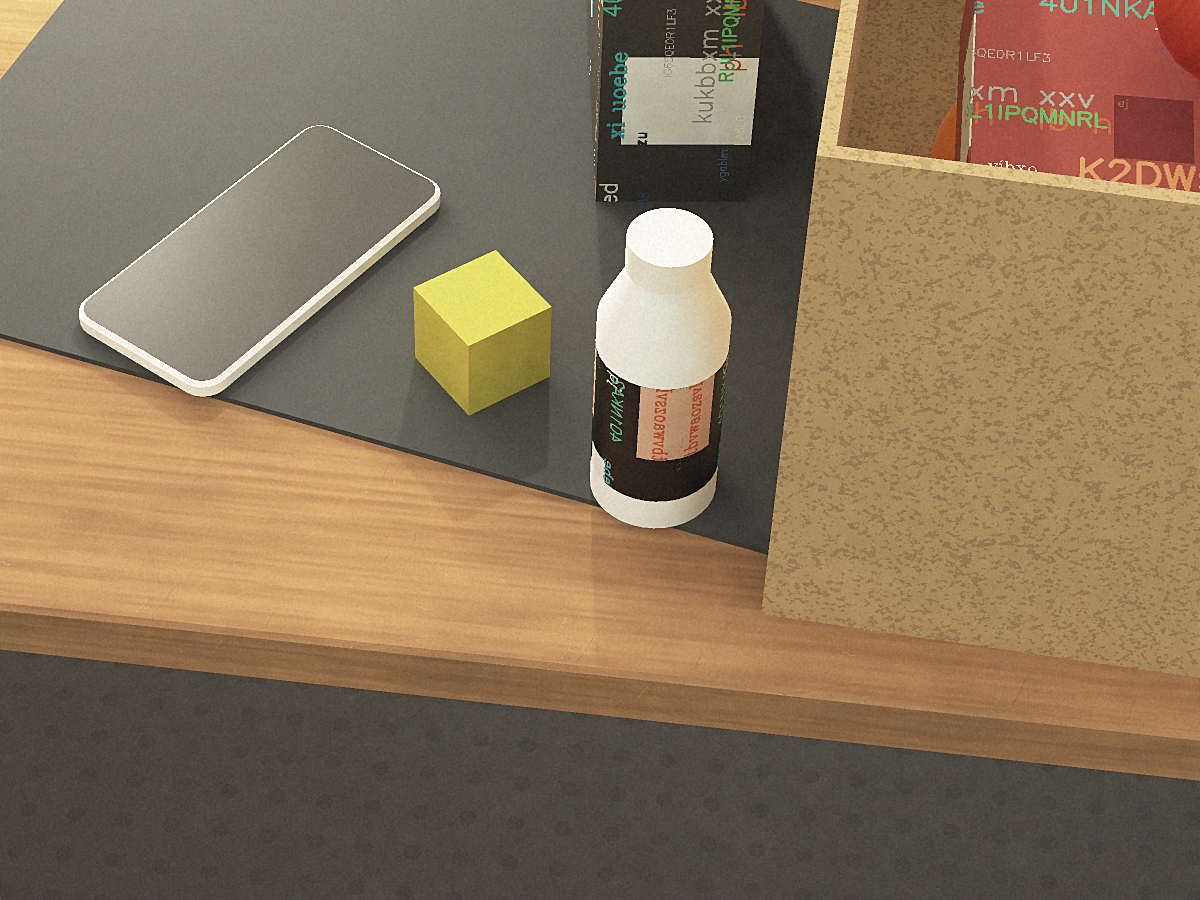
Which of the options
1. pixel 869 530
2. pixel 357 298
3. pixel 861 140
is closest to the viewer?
pixel 869 530

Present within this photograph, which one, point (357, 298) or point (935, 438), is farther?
point (357, 298)

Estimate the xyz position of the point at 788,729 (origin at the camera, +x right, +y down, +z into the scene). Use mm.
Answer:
(68, 101, 952)

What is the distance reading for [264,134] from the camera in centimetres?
112.9

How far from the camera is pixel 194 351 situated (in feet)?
3.370

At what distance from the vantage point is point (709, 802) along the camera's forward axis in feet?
6.019

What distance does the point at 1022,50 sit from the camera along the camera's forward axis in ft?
3.248

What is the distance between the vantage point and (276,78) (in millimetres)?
1154

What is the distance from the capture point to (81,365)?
1.035 meters

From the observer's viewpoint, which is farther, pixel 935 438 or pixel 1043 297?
pixel 935 438

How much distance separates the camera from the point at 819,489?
2.976 ft

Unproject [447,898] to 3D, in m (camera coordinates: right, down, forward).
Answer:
(-0.103, 0.302, 1.775)

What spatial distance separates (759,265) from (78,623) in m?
0.317

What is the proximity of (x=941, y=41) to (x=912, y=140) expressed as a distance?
71 mm

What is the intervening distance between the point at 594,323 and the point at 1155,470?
0.267 meters

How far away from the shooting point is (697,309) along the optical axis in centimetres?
91.5

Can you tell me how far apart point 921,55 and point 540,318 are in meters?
0.270
